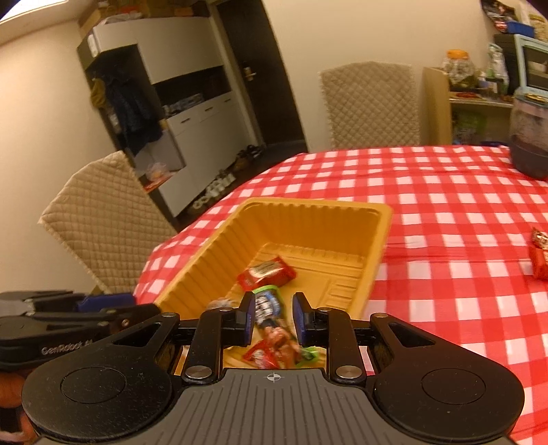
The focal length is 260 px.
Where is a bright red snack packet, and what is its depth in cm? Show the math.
Location: (274, 272)
Edges: (241, 286), (290, 266)
Apparent size = sqrt((290 - 241)^2 + (286 - 266)^2) = 53 px
True size: about 6.5 cm
Depth = focal length * true size / apparent size = 260 * 6.5 / 53 = 31.9 cm
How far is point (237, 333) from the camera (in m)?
0.090
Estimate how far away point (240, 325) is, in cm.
9.2
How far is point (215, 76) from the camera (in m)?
2.574
